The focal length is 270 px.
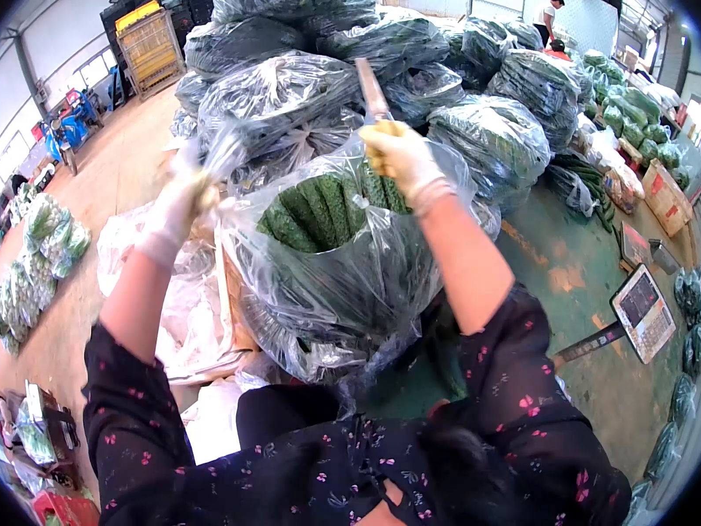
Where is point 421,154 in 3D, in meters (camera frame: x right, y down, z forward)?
(0.088, -0.134, 0.305)

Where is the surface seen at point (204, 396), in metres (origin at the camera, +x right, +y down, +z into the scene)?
(-0.436, 0.408, 0.650)

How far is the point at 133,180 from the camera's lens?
154.4 cm

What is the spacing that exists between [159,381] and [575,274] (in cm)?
158.2

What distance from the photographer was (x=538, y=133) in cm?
62.7

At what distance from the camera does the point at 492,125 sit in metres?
0.649

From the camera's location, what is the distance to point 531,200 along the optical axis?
1.278m

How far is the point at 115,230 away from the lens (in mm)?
691

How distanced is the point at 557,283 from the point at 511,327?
3.586 feet

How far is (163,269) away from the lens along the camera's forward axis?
279 mm

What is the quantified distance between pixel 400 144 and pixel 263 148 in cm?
52.5

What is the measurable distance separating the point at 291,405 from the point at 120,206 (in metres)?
1.977

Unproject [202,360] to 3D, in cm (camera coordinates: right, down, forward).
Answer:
(-36.6, 24.5, 56.3)

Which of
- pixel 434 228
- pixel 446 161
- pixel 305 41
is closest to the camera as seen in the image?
pixel 434 228

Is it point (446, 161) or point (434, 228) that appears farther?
point (446, 161)

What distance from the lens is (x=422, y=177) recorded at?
1.002ft

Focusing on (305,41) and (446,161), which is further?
(305,41)

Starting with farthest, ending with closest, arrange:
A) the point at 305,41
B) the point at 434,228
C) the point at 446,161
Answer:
the point at 305,41 > the point at 446,161 > the point at 434,228

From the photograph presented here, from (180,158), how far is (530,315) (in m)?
2.120

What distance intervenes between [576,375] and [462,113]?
3.745 feet

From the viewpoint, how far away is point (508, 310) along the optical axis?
24.9 centimetres

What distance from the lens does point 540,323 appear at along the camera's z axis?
0.245m
